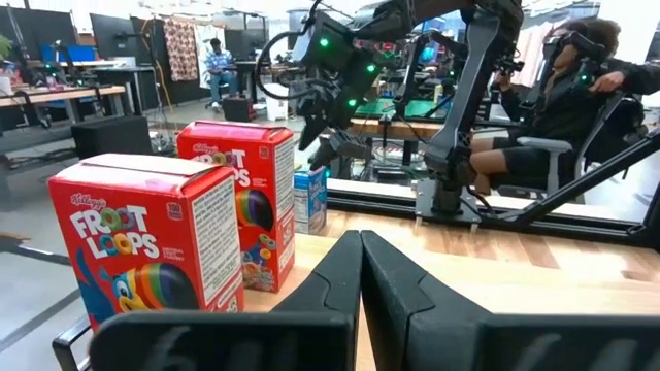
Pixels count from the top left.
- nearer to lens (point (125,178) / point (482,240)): Point (125,178)
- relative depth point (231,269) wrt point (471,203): -52.5 cm
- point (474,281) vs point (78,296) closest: Point (474,281)
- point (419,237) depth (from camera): 64.1 cm
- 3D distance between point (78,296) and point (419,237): 177.6 cm
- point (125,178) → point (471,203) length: 67.9 cm
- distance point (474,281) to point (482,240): 38.4 cm
